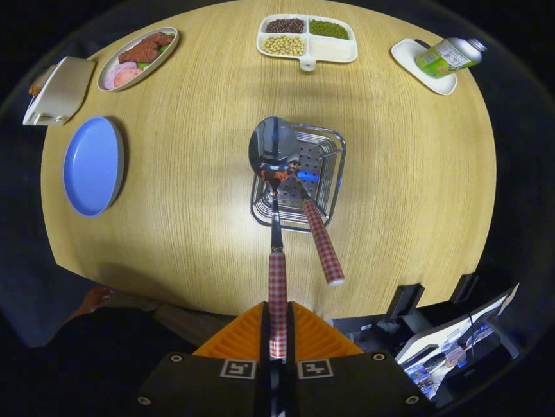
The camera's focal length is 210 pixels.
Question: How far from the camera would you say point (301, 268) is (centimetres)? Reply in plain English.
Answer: Seen from the camera, point (301, 268) lies at a depth of 28.6 cm.

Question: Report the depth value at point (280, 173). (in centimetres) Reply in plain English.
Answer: From the viewpoint of this photo, point (280, 173) is 14.7 cm away.

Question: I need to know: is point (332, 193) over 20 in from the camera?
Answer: No

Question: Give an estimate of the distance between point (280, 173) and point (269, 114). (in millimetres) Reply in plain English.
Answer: The actual distance between point (280, 173) and point (269, 114) is close to 150 mm.

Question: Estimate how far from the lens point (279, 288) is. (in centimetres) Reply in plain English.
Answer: Looking through the camera, point (279, 288) is about 11.8 cm away.

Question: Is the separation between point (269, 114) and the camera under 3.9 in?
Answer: No

